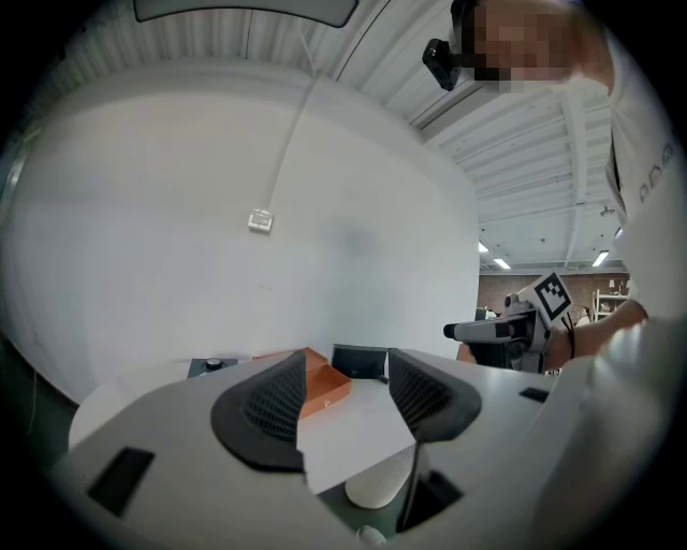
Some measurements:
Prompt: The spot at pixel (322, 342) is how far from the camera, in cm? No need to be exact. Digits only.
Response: 72

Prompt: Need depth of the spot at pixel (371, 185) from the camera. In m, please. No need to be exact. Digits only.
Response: 0.86

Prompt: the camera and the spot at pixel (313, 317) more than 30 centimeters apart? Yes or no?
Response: Yes.

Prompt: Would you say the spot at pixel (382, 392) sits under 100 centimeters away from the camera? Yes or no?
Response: Yes.

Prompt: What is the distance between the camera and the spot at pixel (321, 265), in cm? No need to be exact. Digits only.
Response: 73

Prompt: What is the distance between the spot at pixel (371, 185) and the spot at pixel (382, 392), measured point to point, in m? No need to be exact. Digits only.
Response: 1.01

